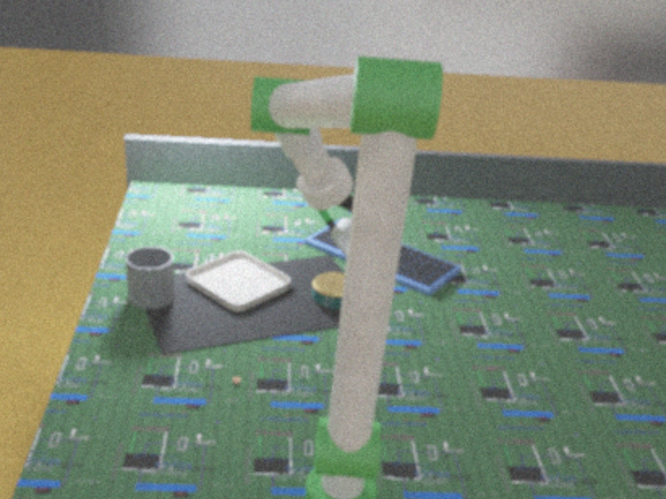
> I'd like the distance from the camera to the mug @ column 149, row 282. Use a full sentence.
From the lens, the mug @ column 149, row 282 is about 4.5ft away.
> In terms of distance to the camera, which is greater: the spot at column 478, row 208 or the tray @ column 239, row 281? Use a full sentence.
For the spot at column 478, row 208 versus the tray @ column 239, row 281, the deeper object is the spot at column 478, row 208.
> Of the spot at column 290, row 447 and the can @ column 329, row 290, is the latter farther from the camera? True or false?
True
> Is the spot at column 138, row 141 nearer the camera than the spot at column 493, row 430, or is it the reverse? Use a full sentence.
Out of the spot at column 138, row 141 and the spot at column 493, row 430, closest to the camera is the spot at column 493, row 430.
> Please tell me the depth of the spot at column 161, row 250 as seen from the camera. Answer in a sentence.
The distance between the camera and the spot at column 161, row 250 comes out to 4.7ft.
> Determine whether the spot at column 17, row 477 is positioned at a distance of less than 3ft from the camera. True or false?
False
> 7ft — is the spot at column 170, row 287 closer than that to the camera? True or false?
True
